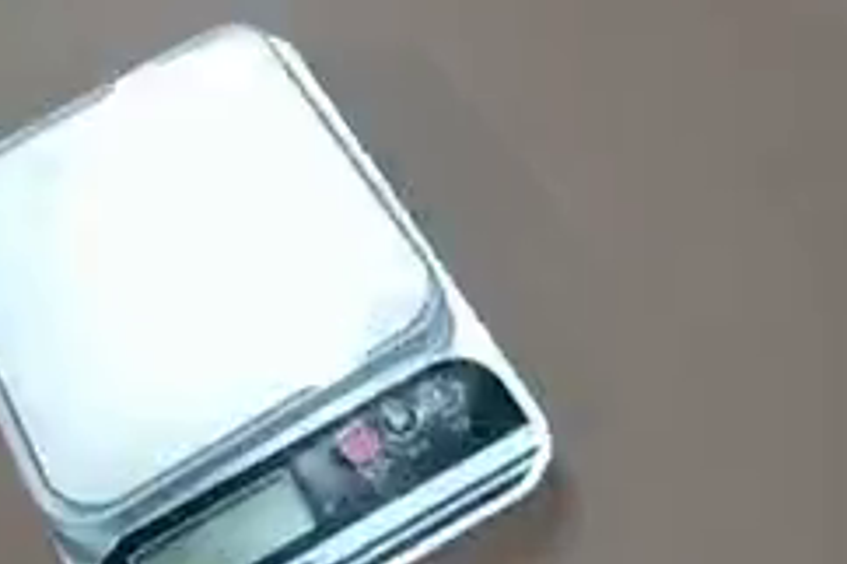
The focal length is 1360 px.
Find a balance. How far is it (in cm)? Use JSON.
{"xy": [218, 345], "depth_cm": 42.3}
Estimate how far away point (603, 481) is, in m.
0.416
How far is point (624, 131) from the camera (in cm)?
48.5
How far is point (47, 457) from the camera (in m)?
0.412
